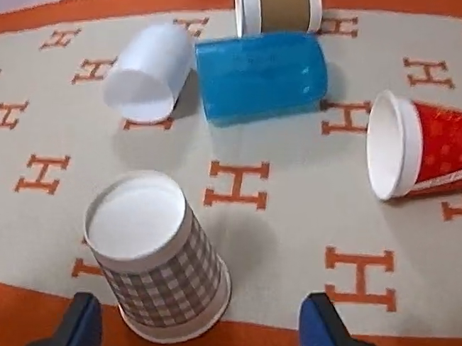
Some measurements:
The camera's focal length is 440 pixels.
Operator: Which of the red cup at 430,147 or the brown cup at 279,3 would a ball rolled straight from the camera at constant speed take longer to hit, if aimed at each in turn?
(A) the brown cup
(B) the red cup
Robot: A
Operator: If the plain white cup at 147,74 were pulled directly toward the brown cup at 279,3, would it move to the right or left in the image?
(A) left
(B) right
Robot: B
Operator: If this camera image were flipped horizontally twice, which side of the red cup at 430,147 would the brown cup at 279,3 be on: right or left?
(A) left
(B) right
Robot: A
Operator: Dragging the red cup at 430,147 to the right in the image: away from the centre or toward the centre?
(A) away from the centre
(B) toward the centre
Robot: A
